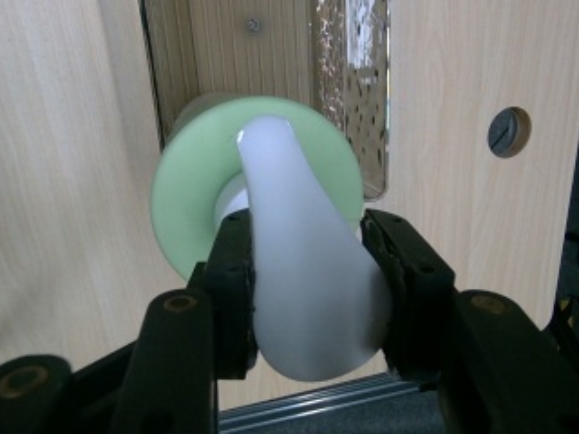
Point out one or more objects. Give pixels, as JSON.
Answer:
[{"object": "green bottle shoulder", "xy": [185, 194]}]

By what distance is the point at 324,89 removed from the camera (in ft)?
1.085

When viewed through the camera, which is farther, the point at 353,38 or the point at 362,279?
the point at 353,38

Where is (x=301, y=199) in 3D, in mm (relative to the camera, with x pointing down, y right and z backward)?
(-4, 3, -99)

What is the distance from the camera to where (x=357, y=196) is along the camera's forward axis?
0.174 meters

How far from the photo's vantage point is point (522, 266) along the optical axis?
44.5cm

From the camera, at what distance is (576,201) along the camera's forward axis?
1239mm

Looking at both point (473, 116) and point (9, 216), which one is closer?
point (9, 216)

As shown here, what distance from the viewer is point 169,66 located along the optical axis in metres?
0.297

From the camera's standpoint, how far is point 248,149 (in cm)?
13.2

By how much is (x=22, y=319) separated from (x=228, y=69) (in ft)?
0.899

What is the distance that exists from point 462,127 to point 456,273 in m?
0.155

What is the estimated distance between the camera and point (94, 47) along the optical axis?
0.931 ft

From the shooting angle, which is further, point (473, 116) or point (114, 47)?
point (473, 116)

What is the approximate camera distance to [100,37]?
11.12 inches

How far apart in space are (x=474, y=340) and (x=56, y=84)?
1.056 ft

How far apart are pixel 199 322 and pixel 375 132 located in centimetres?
25.0

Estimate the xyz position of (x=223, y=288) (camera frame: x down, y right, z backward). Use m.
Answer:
(0.014, -0.013, -0.076)
